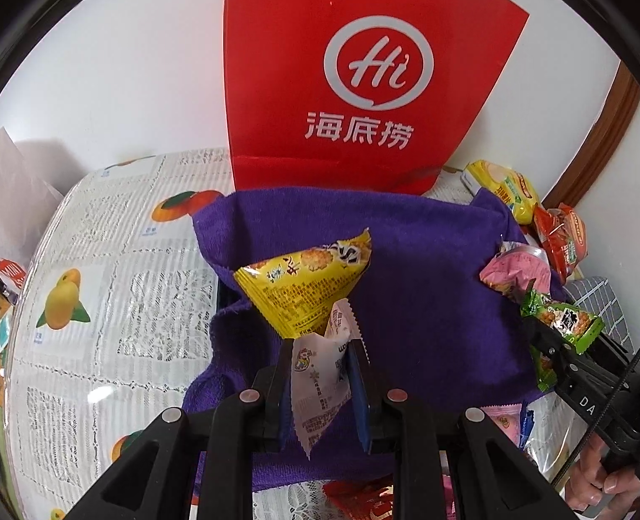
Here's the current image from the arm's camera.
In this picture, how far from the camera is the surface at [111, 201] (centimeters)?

23.1 centimetres

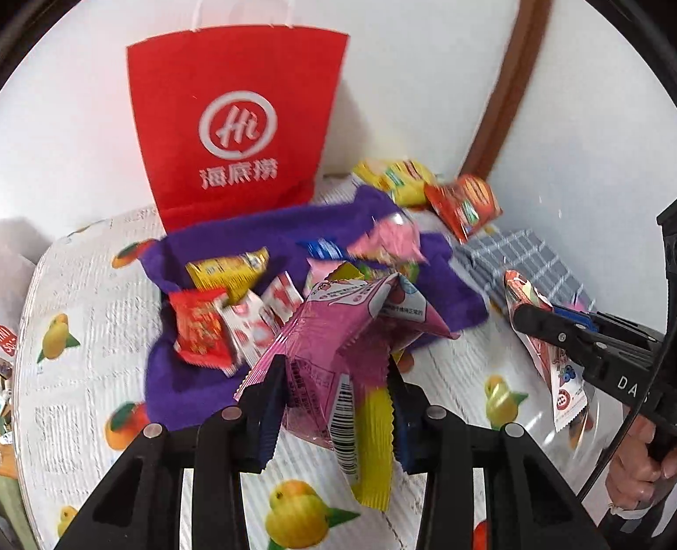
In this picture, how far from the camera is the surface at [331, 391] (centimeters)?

7.7 centimetres

